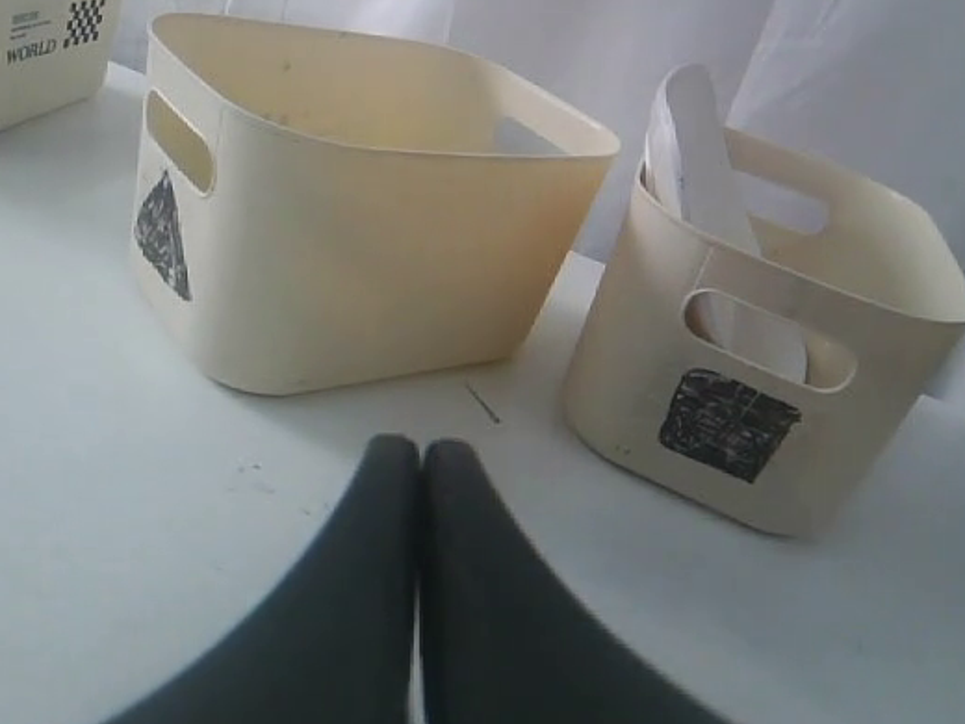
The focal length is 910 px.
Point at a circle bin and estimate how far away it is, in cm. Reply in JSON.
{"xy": [344, 225], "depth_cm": 42.9}
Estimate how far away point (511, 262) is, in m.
0.52
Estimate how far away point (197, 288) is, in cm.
46.6
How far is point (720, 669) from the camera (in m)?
0.38
